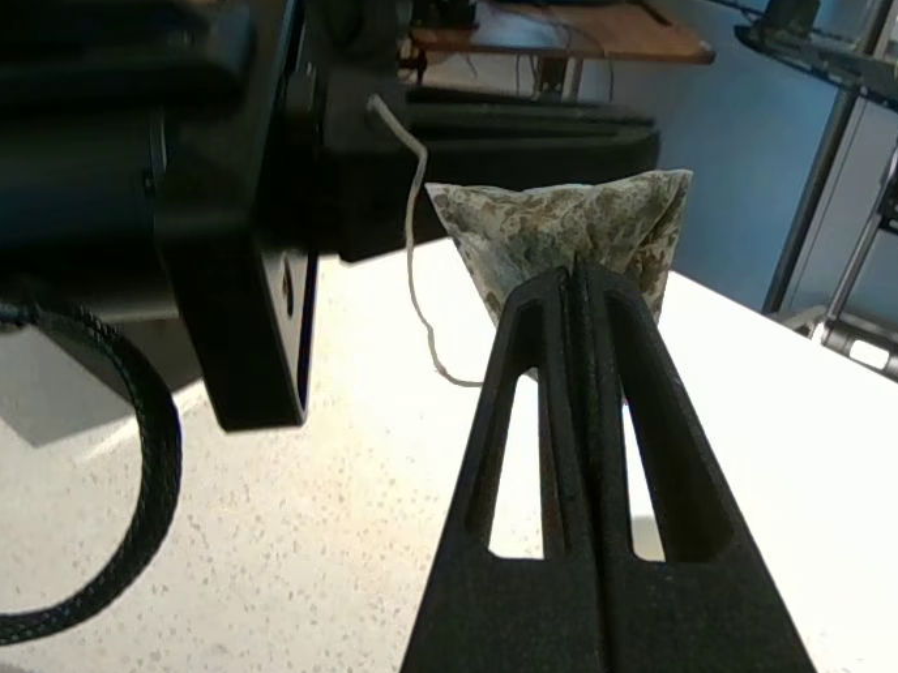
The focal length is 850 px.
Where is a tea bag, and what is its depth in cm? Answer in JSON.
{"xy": [565, 230], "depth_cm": 13.2}
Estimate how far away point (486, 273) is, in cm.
14.1
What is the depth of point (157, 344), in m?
0.522
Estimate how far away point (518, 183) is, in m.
0.193
